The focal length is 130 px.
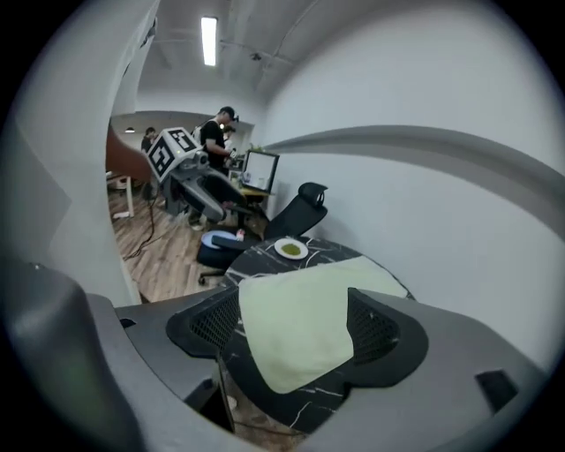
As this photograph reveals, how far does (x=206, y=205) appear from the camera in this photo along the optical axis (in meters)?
0.197

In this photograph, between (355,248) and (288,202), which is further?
(288,202)

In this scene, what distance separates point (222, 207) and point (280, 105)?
8.999ft

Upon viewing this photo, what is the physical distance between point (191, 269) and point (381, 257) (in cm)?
157.6

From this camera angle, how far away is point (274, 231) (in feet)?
3.429

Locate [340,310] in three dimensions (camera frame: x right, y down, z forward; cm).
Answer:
(15.5, 25.8, 34.7)

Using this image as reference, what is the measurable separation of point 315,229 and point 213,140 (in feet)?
5.029

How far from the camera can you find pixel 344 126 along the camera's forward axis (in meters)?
0.802

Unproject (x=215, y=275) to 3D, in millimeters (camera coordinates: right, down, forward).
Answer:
(-639, 448, 1043)

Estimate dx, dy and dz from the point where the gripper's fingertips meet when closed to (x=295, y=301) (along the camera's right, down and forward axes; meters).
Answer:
(0.026, 0.166, 0.244)

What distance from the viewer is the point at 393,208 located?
2.179 feet

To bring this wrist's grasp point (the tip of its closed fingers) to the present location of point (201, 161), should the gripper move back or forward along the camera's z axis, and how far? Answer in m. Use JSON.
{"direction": "forward", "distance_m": 0.113}

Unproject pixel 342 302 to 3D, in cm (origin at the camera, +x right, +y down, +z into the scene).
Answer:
(17.1, 24.9, 37.6)

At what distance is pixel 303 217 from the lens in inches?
36.24

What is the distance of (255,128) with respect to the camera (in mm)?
3073

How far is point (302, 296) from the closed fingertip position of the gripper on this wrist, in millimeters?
317

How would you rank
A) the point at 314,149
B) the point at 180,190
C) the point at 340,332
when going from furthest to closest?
the point at 314,149
the point at 340,332
the point at 180,190

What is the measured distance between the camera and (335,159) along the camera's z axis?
1079 millimetres

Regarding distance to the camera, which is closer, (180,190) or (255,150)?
(180,190)

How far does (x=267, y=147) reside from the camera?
2609 millimetres

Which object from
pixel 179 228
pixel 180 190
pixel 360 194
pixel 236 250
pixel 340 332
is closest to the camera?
pixel 180 190

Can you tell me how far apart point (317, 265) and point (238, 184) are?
1523 mm

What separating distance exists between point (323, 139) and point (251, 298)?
4.767 feet

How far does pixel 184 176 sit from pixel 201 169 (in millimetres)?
51

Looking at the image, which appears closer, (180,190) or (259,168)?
(180,190)

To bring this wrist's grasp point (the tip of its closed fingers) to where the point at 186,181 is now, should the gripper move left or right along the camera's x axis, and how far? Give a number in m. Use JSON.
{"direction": "left", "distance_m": 0.164}

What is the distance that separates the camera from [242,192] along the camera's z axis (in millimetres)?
1468
